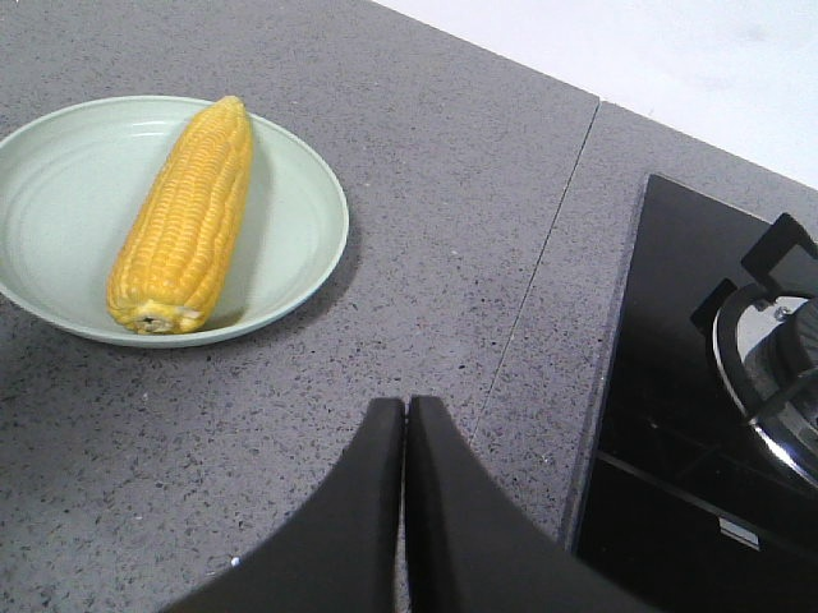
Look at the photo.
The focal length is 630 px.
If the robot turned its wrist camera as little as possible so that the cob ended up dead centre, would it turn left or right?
left
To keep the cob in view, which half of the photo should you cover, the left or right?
right
